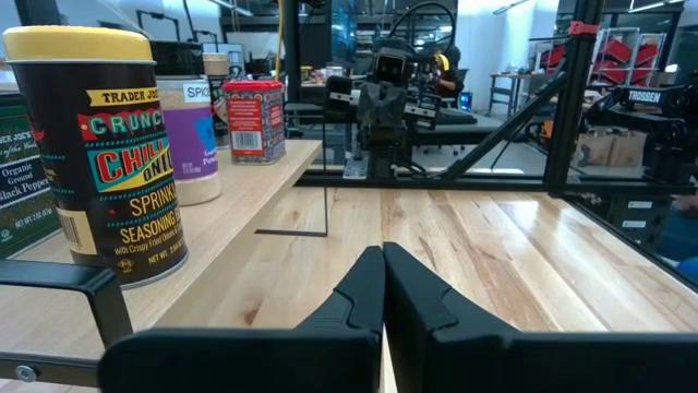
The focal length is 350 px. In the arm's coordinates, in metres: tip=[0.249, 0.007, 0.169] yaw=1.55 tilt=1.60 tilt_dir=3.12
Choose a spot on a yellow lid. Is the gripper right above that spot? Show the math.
Yellow lid: pixel (35, 43)
Going straight down, the gripper lands: below the image
Gap right in the image ≈ -0.126 m
Gap up in the image ≈ 0.041 m
Image right, in the arm's axes = (cos(yaw), sin(yaw)) = (cos(1.55), sin(1.55)) = (0.021, 1.000)
Image up, in the arm's axes = (-sin(yaw), cos(yaw)) = (-1.000, 0.021)
Move = gap right · image right + gap up · image up = -0.126 · (0.021, 1.000) + 0.041 · (-1.000, 0.021) = (-0.044, -0.125) m
Goal = tip + move = (0.249, 0.007) + (-0.044, -0.125) = (0.205, -0.118) m
Length of the move = √((-0.044)² + (-0.125)²) = 0.133 m
Lined up (within 0.02 m)? 0.133 ≥ 0.02, so no
